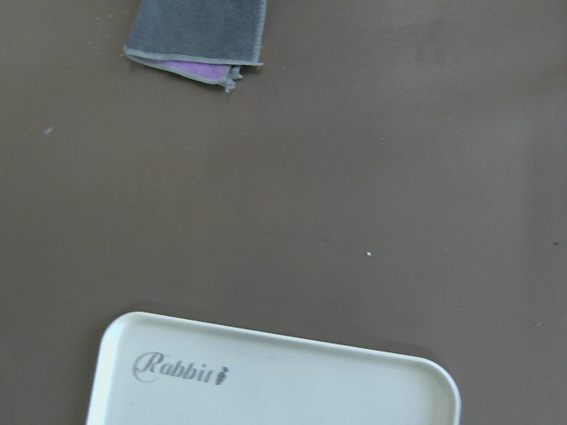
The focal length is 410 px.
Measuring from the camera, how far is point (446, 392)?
324 millimetres

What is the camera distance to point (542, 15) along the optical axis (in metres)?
0.353

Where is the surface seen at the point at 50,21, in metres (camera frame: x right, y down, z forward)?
(-0.248, -0.201, 0.431)

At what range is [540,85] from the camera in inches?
13.66

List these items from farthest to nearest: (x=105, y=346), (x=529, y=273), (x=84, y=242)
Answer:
(x=84, y=242)
(x=105, y=346)
(x=529, y=273)

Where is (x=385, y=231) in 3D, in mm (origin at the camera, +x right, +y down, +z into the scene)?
(87, 18, 353)

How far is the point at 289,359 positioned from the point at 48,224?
10.55 inches

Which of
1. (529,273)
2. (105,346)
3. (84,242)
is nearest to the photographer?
(529,273)

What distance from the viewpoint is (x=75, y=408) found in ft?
1.235

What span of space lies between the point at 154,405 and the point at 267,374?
0.107 meters

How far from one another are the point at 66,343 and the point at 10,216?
0.462ft

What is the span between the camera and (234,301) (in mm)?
366

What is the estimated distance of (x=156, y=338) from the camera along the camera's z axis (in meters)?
0.370

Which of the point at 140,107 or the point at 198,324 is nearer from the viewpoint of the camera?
the point at 198,324

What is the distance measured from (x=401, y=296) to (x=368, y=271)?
0.110 feet

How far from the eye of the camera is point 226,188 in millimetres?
380

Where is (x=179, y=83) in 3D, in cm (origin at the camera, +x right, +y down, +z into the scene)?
(-10.3, -12.4, 39.9)

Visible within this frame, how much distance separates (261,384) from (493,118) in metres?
0.302

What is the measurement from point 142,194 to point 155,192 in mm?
13

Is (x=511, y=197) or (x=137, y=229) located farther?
(x=137, y=229)

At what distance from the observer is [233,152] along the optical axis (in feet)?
1.255

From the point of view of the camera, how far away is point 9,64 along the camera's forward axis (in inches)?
17.02
